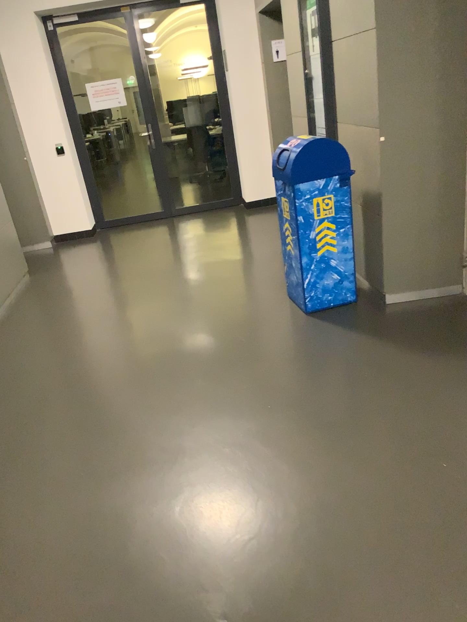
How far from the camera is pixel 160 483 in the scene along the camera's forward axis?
2.08 meters

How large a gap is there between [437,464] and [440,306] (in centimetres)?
149

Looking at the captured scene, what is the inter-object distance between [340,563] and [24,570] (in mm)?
1079

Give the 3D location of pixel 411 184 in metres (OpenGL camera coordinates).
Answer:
(1.05, 0.71, -3.04)

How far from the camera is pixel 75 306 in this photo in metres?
4.12

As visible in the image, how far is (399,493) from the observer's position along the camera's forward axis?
1.86 m

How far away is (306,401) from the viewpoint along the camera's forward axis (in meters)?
2.47

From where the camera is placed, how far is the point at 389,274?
10.6 ft

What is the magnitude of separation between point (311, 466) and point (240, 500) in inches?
12.5

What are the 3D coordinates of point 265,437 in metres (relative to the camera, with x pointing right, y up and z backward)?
(0.14, -0.59, -2.27)

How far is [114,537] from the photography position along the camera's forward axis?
186 cm

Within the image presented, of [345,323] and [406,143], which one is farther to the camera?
[345,323]

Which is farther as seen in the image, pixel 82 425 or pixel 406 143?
pixel 406 143

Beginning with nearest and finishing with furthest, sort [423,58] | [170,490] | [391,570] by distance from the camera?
[391,570] < [170,490] < [423,58]

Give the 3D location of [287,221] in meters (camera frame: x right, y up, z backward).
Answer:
(0.35, 0.53, -3.31)

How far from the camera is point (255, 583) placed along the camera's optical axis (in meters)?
1.60

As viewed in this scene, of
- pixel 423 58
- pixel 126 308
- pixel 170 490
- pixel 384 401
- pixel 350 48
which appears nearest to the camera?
pixel 170 490

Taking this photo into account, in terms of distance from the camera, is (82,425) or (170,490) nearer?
(170,490)

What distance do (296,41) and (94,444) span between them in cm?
355

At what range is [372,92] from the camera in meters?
2.83

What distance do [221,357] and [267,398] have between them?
524 mm

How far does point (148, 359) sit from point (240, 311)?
2.57 feet

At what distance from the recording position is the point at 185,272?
4.47m
